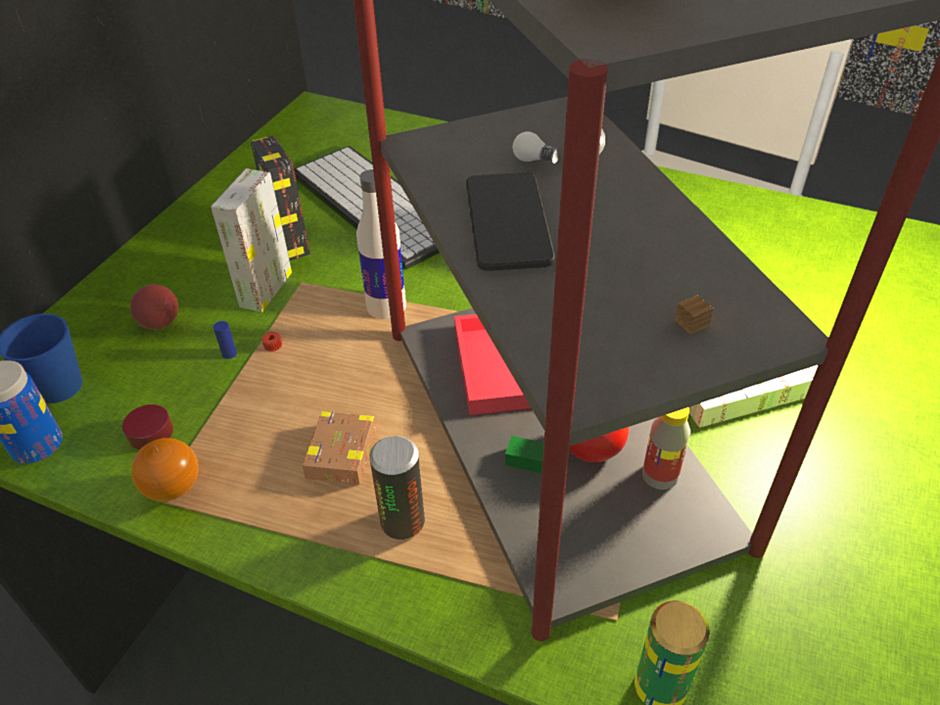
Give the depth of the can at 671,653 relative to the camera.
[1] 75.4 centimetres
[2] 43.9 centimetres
1
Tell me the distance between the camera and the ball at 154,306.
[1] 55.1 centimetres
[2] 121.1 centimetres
2
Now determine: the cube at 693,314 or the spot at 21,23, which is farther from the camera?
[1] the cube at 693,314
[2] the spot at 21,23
2
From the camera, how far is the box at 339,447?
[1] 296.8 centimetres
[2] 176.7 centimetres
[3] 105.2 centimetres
3
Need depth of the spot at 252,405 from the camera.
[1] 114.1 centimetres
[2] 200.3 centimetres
1
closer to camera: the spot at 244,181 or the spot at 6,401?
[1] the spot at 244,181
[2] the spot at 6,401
2
